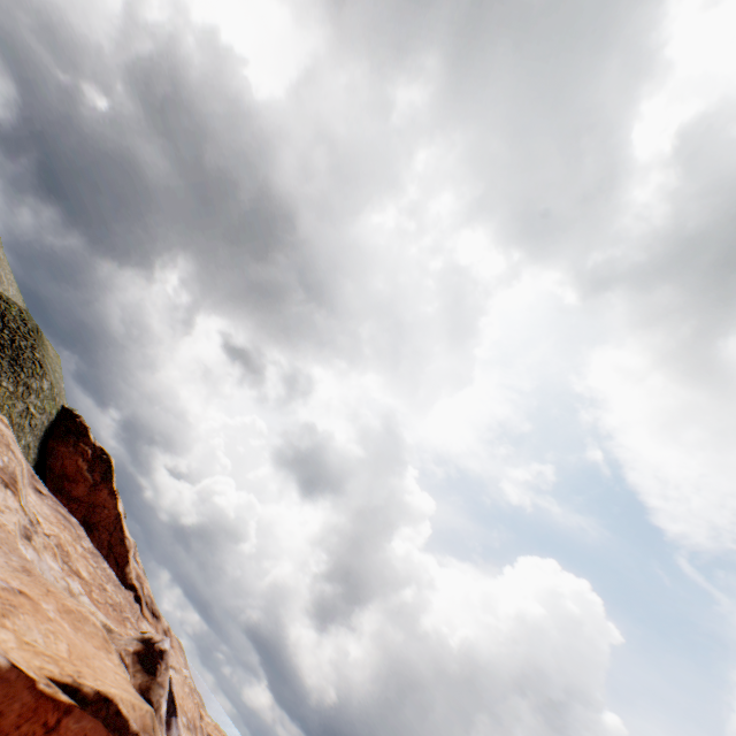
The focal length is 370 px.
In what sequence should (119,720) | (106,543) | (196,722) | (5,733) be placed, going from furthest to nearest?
(106,543) > (196,722) > (119,720) > (5,733)

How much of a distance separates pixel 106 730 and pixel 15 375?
151ft

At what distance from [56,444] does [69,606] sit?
44646 mm

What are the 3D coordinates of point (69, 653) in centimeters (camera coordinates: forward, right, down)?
(1069, -867, 830)

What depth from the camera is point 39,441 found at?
44219 millimetres

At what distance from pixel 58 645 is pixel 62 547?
24259mm

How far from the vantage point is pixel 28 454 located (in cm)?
4072

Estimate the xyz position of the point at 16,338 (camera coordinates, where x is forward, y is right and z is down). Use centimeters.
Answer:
(4381, -4183, -349)

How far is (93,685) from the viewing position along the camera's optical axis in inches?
375

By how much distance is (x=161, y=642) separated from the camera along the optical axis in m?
24.8

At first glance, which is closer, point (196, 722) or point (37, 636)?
point (37, 636)

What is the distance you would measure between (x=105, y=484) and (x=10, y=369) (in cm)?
1759

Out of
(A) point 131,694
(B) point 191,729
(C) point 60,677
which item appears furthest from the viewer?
(B) point 191,729

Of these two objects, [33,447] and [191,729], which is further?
[33,447]

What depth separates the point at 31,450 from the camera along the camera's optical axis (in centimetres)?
4175

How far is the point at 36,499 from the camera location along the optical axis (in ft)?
101

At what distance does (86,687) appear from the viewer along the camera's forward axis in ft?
30.5

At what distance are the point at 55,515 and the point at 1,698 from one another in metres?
31.5

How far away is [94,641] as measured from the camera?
13.0 meters

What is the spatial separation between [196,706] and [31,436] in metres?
33.7

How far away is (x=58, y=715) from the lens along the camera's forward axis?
8.52 meters

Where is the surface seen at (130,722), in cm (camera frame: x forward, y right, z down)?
(997, -643, 961)

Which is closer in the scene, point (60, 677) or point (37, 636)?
point (60, 677)
